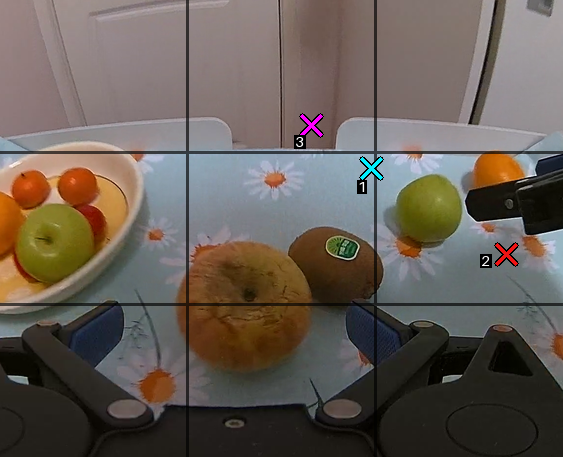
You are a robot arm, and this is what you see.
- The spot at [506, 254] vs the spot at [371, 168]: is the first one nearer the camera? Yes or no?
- Yes.
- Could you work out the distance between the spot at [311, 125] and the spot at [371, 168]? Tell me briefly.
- Estimated: 103.1 cm.
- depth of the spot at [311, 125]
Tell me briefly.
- 132.1 cm or so.
